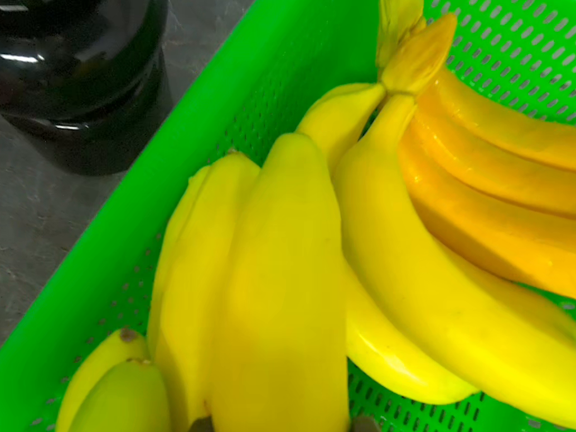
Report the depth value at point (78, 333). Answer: Close to 129 millimetres.
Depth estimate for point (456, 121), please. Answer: Somewhere near 240 millimetres.
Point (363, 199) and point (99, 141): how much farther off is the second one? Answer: About 39 millimetres.
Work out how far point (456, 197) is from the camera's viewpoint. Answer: 214 millimetres.
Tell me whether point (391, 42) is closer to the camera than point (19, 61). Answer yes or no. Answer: No.
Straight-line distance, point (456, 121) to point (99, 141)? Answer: Approximately 210 millimetres.
